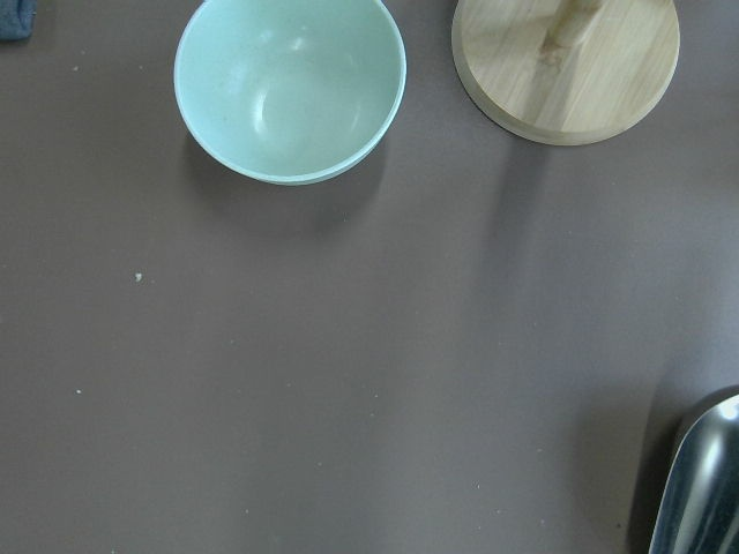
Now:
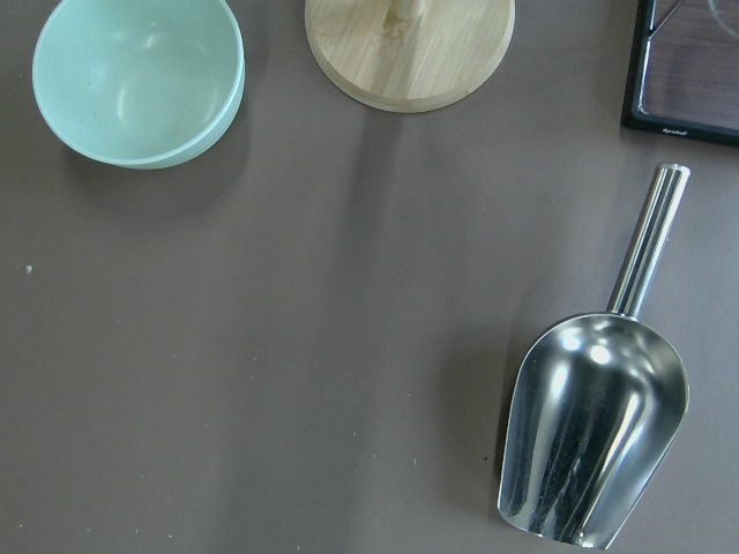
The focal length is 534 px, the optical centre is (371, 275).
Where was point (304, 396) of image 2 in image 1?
[427, 441]
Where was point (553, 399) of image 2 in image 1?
[706, 473]
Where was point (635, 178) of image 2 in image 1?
out of view
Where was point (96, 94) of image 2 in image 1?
[229, 96]
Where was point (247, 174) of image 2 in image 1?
[379, 196]
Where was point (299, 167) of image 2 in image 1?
[436, 194]
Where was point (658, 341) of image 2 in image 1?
out of view
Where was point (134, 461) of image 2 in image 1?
[239, 493]
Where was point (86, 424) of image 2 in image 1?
[189, 449]
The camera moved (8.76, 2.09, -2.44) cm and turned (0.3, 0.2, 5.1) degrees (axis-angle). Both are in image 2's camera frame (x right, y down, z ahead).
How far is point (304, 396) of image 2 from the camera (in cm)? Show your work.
Same point in image 1: (427, 441)
Lens distortion: small
Corrected for the turn = (427, 441) rotated by (-0.3, -0.2, -5.1) degrees = (440, 438)
Disparity in x = 440 - 304 = 136 px
Pixels from centre = 440 - 371 = 69 px
Depth = (focal length * move right - pixels from centre * move ahead) / disparity = (534 * 8.76 - 69 * (-2.44)) / 136 = (4677.84 - (-168.36)) / 136 = 4846.2 / 136 = 35.6 cm
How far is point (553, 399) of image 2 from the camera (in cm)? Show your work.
Same point in image 1: (706, 473)
Lens distortion: small
Corrected for the turn = (706, 473) rotated by (-0.3, -0.2, -5.1) degrees = (720, 445)
Disparity in x = 720 - 553 = 167 px
Pixels from centre = 720 - 371 = 349 px
Depth = (focal length * move right - pixels from centre * move ahead) / disparity = (534 * 8.76 - 349 * (-2.44)) / 167 = (4677.84 - (-851.56)) / 167 = 5529.4 / 167 = 33.1 cm
